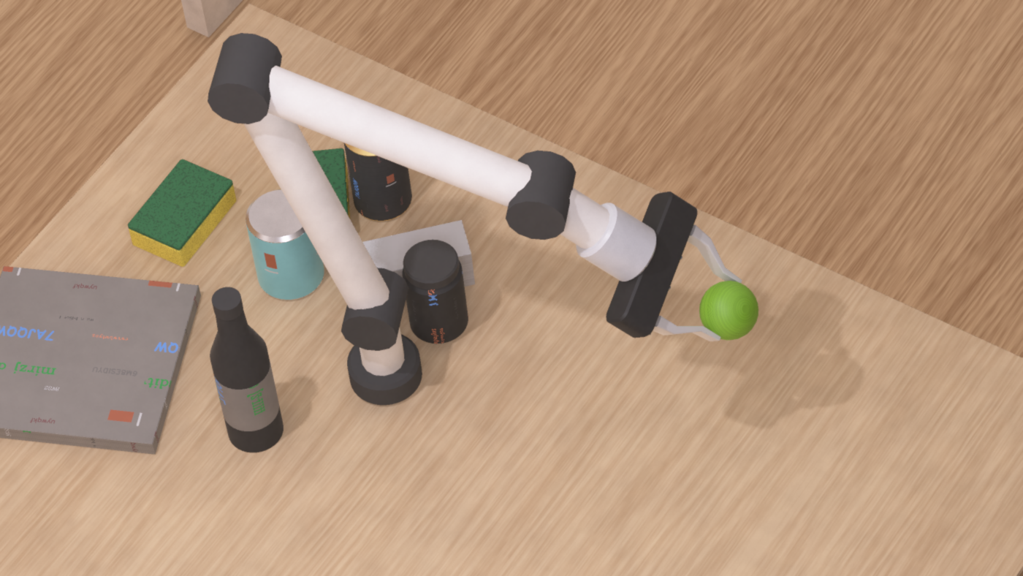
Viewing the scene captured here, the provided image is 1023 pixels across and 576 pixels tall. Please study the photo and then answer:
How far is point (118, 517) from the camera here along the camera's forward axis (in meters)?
3.40

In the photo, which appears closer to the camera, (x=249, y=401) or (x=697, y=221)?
(x=249, y=401)

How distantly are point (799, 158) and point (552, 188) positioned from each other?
1.59 m

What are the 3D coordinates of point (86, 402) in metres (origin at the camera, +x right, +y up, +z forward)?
(-0.455, -0.123, 3.472)

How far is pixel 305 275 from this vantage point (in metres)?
3.54

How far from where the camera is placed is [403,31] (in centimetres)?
489.6

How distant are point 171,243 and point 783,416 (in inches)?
27.76

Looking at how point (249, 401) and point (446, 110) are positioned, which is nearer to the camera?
point (249, 401)

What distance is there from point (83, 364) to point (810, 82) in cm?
161.1

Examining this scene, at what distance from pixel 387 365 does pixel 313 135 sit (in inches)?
15.15

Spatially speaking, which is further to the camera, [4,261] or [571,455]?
[4,261]

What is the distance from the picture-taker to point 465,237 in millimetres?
3531

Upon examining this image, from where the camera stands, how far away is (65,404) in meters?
3.47

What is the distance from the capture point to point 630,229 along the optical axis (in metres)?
3.20

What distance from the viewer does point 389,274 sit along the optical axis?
3387mm

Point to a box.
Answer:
(90, 357)

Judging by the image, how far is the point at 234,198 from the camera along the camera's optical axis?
11.966 feet

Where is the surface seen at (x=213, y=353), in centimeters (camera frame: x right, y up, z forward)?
(-30.8, -6.7, 333.9)

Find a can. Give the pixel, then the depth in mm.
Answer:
[282, 248], 3487 mm
